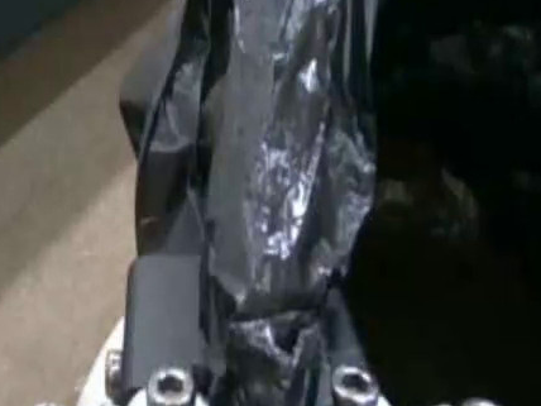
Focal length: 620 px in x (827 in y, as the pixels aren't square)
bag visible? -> yes
